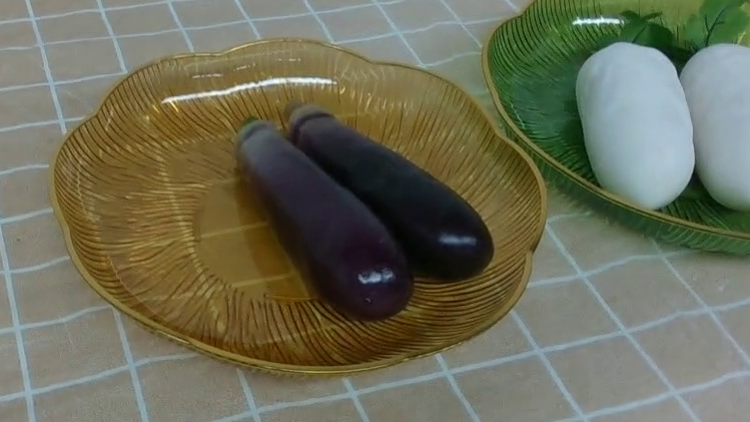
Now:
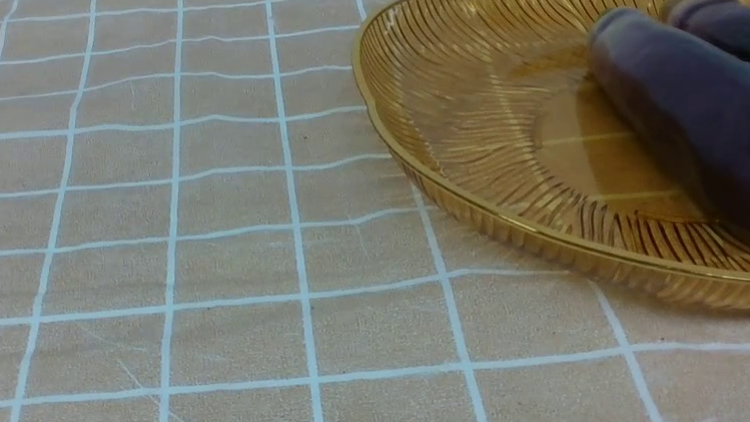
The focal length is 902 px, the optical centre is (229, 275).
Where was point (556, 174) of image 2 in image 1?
[210, 266]
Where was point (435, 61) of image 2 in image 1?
[117, 166]
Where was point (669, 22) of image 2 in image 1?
[289, 128]
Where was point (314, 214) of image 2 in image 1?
[31, 315]
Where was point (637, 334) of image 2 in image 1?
[261, 398]
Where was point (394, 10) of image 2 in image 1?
[79, 130]
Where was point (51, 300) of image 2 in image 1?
out of view
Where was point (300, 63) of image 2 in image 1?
[8, 162]
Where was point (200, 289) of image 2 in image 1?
out of view
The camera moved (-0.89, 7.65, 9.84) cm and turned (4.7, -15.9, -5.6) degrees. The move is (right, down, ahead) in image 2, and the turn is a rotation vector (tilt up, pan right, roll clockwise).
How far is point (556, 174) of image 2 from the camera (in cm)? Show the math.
Match in image 1: (210, 266)
Lens distortion: small
With the camera's turn undone = (210, 266) rotated by (-4.7, 15.9, 5.6) degrees = (463, 352)
Disparity in y = 352 − 174 = 178 px
Pixels from centre = 352 − 275 = 77 px
Depth = (focal length × move down − pixels from centre × move ahead) / disparity = (902 × 7.65 − 77 × 9.84) / 178 = (6900.3 − 757.68) / 178 = 6142.62 / 178 = 34.5 cm
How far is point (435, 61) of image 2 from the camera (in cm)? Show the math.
Match in image 1: (117, 166)
Lens distortion: small
With the camera's turn undone = (117, 166) rotated by (-4.7, 15.9, 5.6) degrees = (376, 242)
Disparity in y = 242 − 61 = 181 px
Pixels from centre = 242 − 275 = -33 px
Depth = (focal length × move down − pixels from centre × move ahead) / disparity = (902 × 7.65 − (-33) × 9.84) / 181 = (6900.3 − (-324.72)) / 181 = 7225.02 / 181 = 39.9 cm
